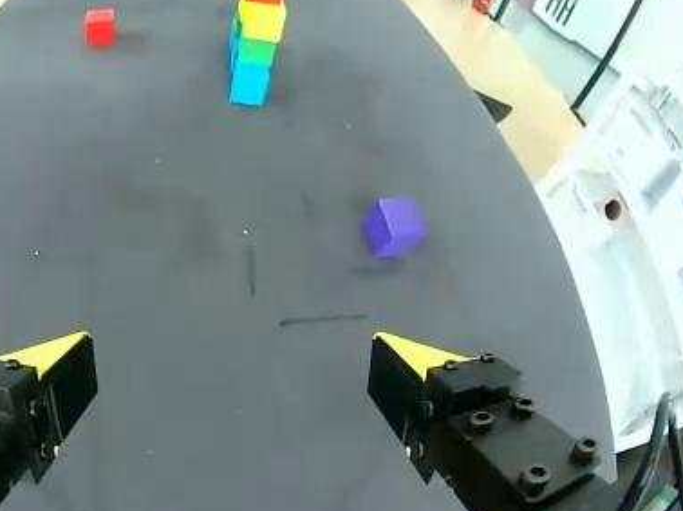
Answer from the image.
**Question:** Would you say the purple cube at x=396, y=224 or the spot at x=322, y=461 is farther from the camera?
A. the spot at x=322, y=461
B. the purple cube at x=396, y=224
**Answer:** B.

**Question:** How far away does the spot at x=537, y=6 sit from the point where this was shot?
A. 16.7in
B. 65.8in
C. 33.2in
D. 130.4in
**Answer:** D.

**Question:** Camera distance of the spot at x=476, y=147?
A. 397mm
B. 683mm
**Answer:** A.

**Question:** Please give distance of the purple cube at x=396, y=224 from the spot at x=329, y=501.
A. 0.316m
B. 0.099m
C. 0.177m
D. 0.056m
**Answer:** C.

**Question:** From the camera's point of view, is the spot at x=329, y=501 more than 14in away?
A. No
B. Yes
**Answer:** A.

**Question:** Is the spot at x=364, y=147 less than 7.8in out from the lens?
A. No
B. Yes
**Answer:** A.

